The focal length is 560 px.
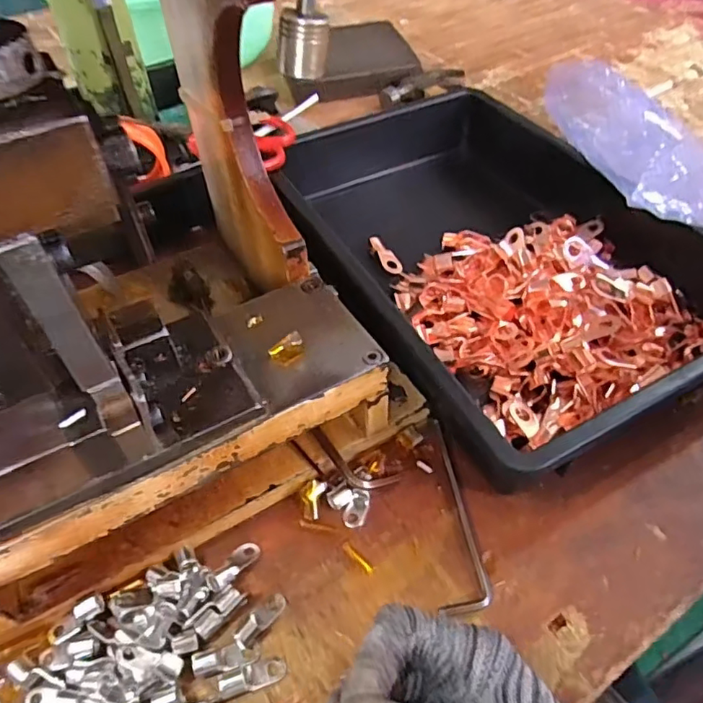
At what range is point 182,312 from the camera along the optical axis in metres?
0.433

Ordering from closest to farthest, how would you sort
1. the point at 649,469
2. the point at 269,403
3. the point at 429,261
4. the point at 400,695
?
the point at 400,695
the point at 269,403
the point at 649,469
the point at 429,261

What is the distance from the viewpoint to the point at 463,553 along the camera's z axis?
31.6 cm

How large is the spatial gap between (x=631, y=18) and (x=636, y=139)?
1.921ft

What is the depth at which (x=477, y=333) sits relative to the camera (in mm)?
401

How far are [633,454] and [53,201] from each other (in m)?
0.345

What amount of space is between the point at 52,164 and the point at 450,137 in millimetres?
494

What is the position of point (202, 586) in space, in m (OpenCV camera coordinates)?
(-0.081, 0.128, 0.302)

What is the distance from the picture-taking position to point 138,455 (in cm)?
25.3

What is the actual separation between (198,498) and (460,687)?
17.9 cm

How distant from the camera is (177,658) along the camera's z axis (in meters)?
0.274

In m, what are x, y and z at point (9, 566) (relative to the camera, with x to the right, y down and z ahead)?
(-0.153, 0.096, 0.247)

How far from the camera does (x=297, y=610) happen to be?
299 millimetres

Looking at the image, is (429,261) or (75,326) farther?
(429,261)

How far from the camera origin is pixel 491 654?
0.734 ft

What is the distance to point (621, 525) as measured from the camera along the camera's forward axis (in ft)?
1.065

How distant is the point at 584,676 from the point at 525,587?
4.7 cm

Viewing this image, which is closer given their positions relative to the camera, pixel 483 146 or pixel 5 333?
pixel 5 333

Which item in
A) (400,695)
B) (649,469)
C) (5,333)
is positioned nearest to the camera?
(5,333)

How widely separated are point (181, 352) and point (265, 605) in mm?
143

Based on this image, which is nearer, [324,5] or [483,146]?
[483,146]

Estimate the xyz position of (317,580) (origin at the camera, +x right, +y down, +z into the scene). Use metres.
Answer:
(-0.019, 0.128, 0.311)

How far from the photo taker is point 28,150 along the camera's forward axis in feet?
0.487
